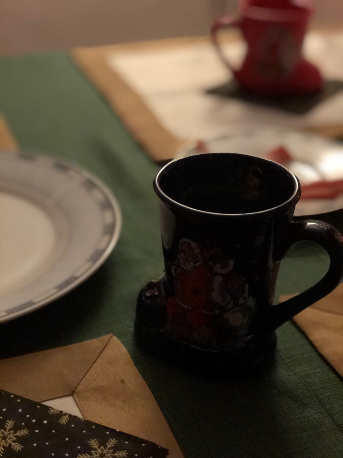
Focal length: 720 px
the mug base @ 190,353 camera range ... 17.0 inches
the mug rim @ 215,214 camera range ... 15.1 inches
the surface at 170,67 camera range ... 37.8 inches
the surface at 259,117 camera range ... 31.0 inches
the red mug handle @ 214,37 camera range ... 33.9 inches
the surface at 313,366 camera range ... 17.7 inches
